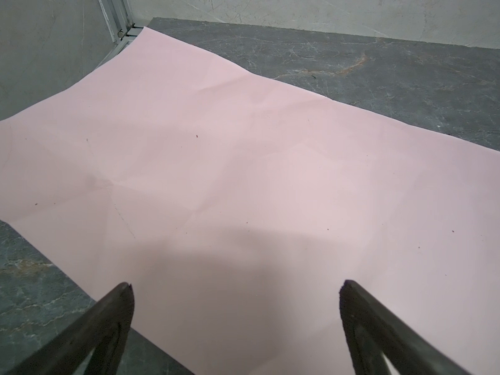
Could you work out how far sideways the hand has to go to line up with the paper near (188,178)? left 1.6 inches
Is the gripper going to be short of the paper even after moving 10 inches in the direction it points? Reply YES or NO. NO
